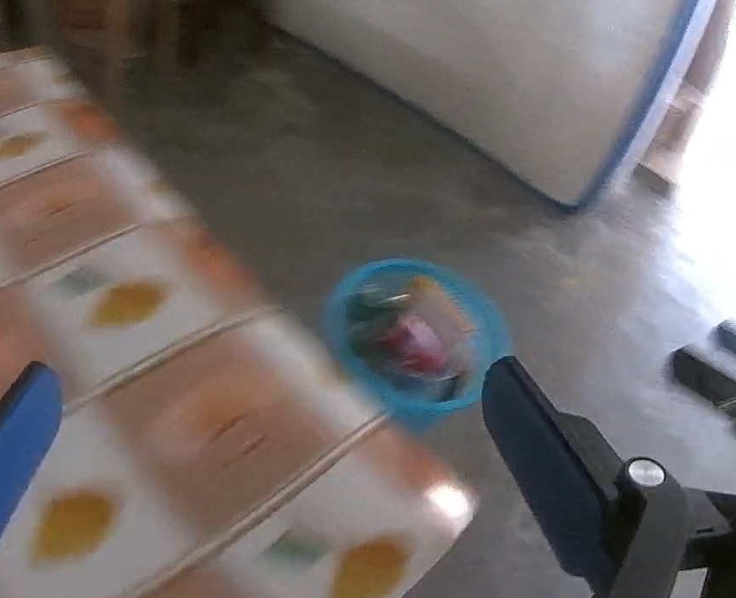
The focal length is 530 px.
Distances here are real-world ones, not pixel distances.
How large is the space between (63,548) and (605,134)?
4.636ft

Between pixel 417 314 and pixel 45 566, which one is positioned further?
pixel 417 314

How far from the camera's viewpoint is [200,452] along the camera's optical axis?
0.24m

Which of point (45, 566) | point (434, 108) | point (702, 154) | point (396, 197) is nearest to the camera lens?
point (45, 566)

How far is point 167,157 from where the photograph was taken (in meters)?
1.11

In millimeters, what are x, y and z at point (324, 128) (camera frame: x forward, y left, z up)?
(1357, 111, 454)

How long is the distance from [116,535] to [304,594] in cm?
8.8

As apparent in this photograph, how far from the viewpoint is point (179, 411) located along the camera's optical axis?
0.25m

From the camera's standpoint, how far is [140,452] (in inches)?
9.17

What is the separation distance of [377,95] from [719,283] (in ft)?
4.18

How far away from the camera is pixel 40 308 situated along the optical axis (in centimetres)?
26.4

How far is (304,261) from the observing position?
1018mm

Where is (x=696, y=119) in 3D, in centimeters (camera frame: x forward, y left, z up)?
(194.2, -152.1, 71.4)

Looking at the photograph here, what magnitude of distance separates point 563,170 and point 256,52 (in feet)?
3.44

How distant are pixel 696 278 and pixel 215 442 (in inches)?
62.45

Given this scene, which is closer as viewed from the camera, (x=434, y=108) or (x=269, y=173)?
(x=269, y=173)

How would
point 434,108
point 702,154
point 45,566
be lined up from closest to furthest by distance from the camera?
point 45,566 < point 434,108 < point 702,154

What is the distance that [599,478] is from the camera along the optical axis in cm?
7.7

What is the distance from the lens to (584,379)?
3.301 ft

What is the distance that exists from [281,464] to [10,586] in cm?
14.5

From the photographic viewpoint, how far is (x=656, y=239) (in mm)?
1469

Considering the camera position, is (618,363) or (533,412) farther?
(618,363)

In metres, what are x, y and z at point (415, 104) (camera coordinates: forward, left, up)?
(1.553, -0.159, 0.593)
